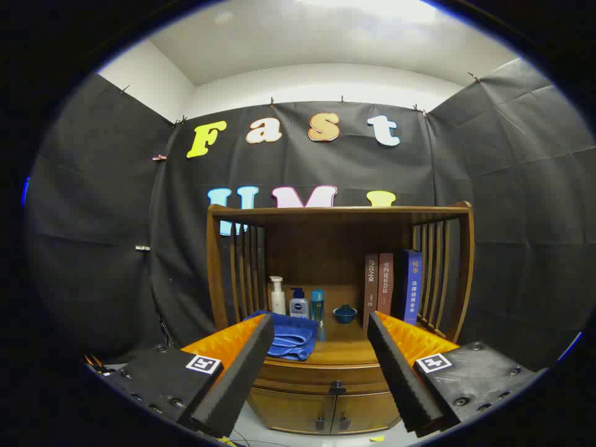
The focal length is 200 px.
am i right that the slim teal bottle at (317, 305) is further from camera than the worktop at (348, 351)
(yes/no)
yes
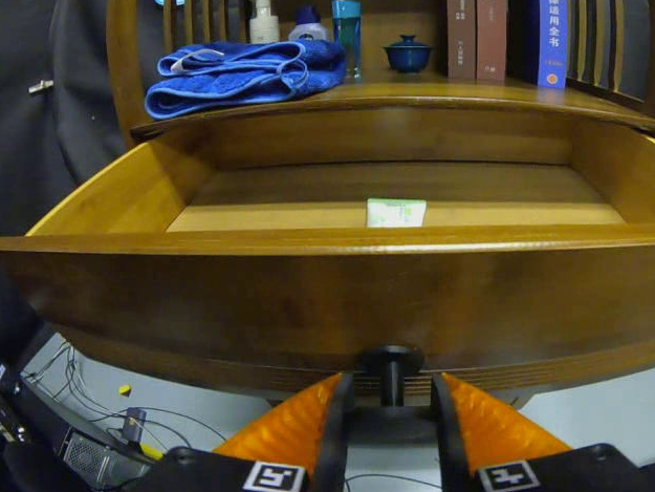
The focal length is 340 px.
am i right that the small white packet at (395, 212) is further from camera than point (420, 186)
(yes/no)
no
